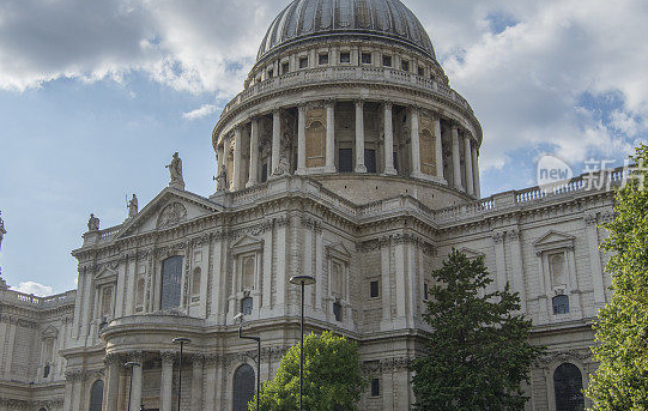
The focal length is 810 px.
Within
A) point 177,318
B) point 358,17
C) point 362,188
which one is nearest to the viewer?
point 177,318

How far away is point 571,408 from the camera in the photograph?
146 ft

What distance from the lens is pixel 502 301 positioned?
136 feet

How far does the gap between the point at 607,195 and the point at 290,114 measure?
27055 mm

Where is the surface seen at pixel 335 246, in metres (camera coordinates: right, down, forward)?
(0.73, 2.46, 49.16)

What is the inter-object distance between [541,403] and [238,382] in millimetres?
16898

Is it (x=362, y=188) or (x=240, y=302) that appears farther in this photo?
(x=362, y=188)

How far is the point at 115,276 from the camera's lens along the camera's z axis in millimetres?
54463

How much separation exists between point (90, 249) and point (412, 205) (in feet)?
73.9

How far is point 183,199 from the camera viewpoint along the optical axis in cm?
5117

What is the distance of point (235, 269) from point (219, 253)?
1377 mm

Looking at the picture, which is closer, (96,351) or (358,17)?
(96,351)

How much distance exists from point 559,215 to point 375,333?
13002 mm

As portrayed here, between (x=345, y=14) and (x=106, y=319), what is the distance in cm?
3303

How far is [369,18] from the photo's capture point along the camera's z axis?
69.6m

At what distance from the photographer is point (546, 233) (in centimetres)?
4811

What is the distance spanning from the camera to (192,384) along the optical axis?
4611 cm

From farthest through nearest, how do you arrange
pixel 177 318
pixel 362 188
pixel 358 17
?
pixel 358 17 → pixel 362 188 → pixel 177 318

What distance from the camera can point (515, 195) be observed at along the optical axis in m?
50.5

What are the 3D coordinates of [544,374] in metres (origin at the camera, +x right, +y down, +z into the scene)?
(12.38, 9.47, 45.79)

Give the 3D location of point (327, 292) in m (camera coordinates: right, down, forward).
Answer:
(0.21, 5.08, 47.23)

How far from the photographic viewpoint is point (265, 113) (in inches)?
2518

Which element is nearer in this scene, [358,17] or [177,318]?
[177,318]
